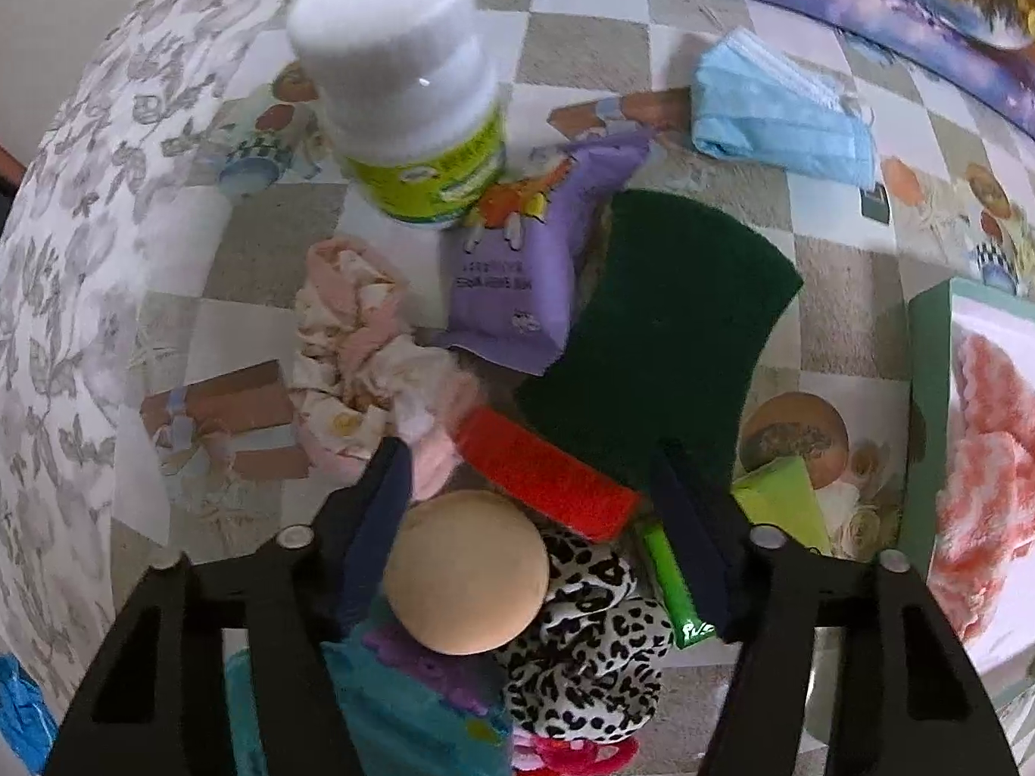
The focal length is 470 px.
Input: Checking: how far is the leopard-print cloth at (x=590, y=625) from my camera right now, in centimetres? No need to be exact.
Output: 12 cm
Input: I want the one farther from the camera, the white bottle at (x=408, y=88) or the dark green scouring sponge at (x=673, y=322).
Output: the dark green scouring sponge
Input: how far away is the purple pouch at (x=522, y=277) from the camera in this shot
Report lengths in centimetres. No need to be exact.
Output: 13 cm
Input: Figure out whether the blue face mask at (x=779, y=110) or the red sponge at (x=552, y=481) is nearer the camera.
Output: the red sponge
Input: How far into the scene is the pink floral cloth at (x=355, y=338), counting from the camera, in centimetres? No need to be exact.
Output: 15 cm
